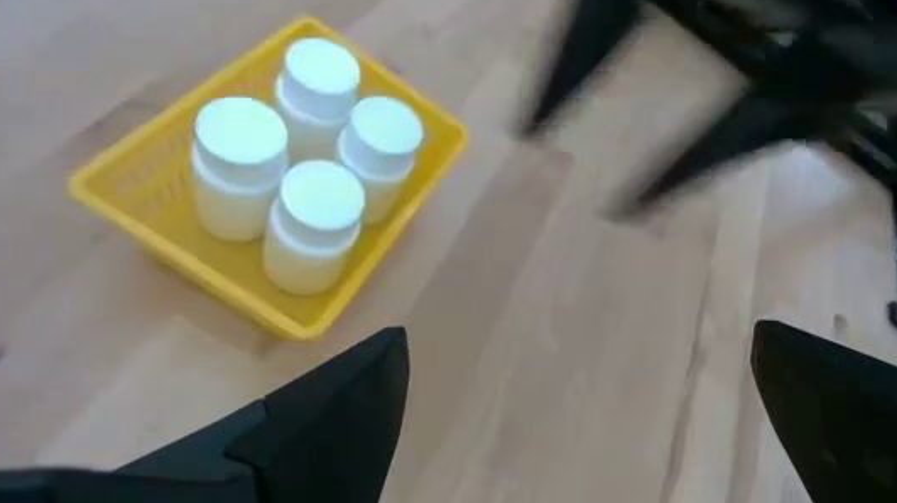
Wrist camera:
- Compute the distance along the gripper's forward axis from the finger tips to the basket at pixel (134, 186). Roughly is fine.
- 15 centimetres
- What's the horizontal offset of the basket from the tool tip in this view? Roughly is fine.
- left: 19 centimetres
